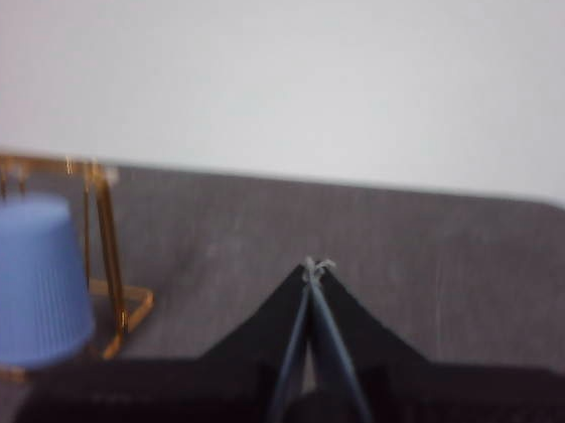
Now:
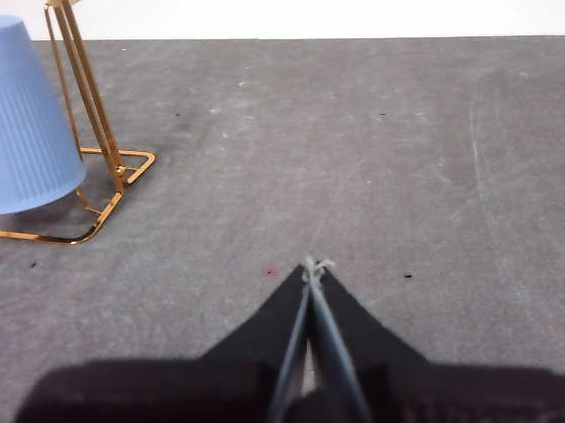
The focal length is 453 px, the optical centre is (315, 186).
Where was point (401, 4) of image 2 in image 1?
[382, 160]
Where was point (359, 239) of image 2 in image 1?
hidden
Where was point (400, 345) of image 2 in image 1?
on the gripper
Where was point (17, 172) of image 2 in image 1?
[42, 329]
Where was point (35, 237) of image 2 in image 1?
hidden
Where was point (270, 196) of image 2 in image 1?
hidden
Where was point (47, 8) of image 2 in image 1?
[89, 184]
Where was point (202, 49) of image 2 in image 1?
[205, 185]
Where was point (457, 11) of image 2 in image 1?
[430, 170]
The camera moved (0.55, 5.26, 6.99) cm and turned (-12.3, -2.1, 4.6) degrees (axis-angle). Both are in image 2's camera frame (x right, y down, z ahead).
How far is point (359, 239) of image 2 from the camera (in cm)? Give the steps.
Same point in image 1: hidden, so can't triangulate
Depth by eye: about 32.0 cm
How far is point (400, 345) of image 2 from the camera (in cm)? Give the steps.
Same point in image 1: it moves with the camera, so can't triangulate
Depth by eye: about 8.6 cm
